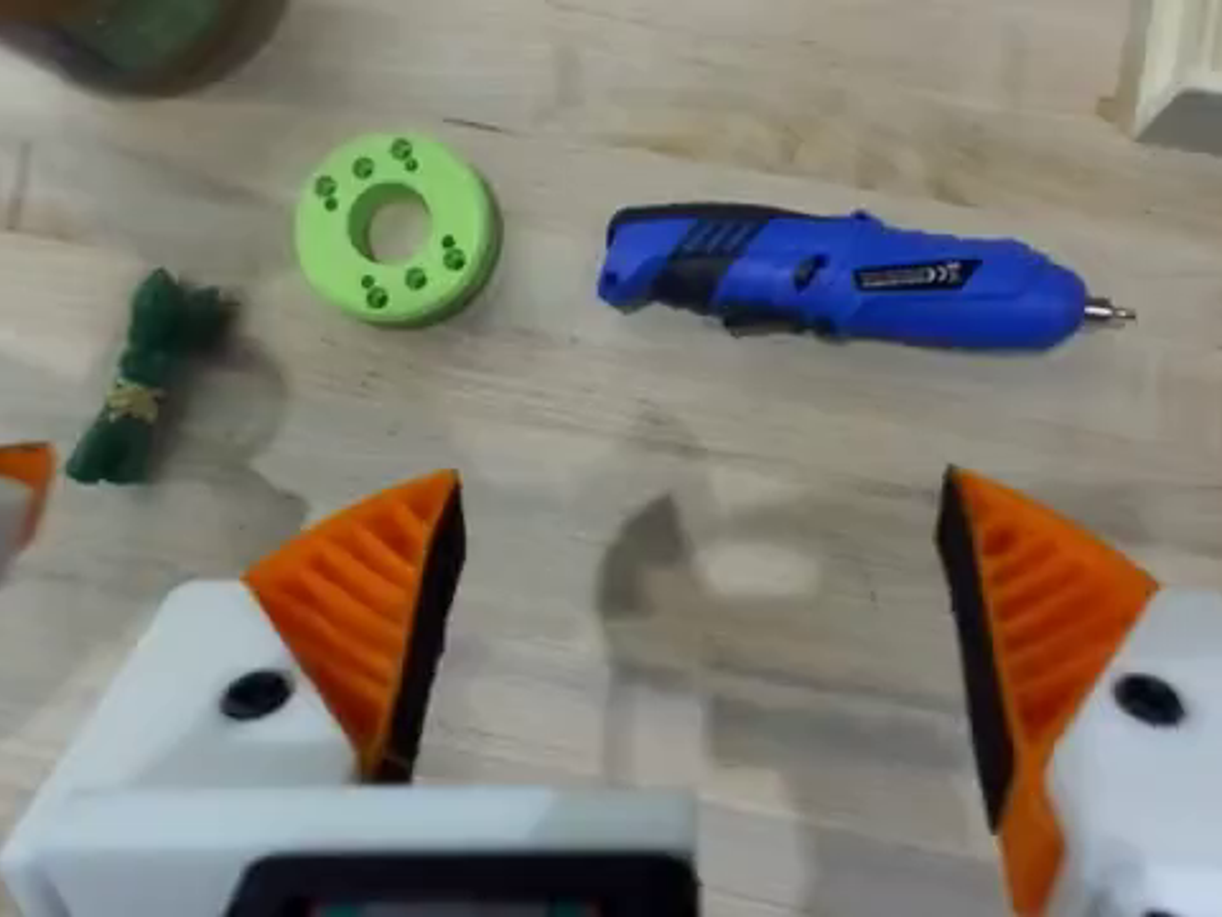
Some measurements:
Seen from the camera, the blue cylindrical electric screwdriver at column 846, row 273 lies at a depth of 38.1 centimeters.
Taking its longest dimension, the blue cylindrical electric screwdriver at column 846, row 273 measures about 20.2 centimeters.
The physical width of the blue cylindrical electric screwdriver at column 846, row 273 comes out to 5.1 centimeters.
